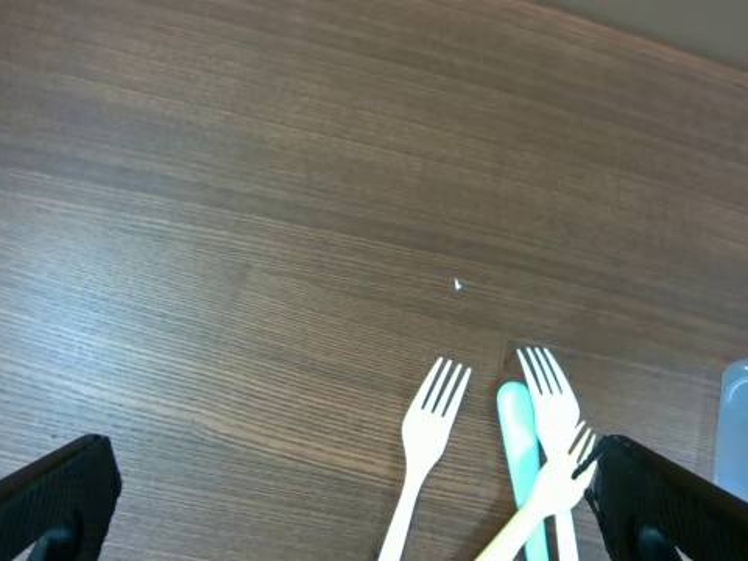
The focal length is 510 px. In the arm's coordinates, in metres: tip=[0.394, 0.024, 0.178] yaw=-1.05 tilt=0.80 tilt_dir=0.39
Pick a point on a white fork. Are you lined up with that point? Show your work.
White fork: at (424, 444)
Where the gripper would land if lowered vertically: (308, 458)
Error right in the image ≈ 0.064 m
Error up in the image ≈ 0.007 m
Image right, in the arm's axes = (cos(yaw), sin(yaw)) = (cos(-1.05), sin(-1.05)) = (0.498, -0.867)
Image up, in the arm's axes = (-sin(yaw), cos(yaw)) = (0.867, 0.498)
Move = error right * image right + error up * image up = 0.064 * (0.498, -0.867) + 0.007 * (0.867, 0.498) = (0.038, -0.052) m
Target = tip + move = (0.394, 0.024) + (0.038, -0.052) = (0.432, -0.028) m
Distance to move = sqrt(0.038^2 + (-0.052)^2) = 0.064 m
Lined up (within 0.02 m)? 0.064 >= 0.02, so no
